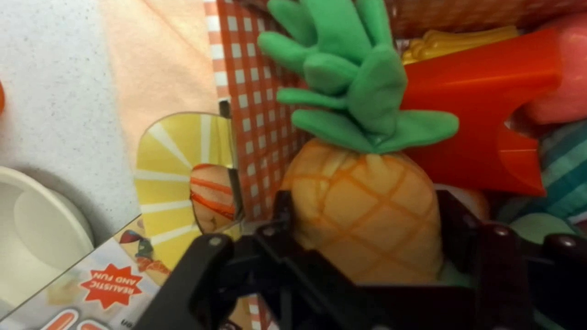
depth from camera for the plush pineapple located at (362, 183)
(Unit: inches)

5.4

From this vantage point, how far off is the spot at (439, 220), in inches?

5.7

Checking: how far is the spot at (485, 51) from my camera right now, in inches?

5.6

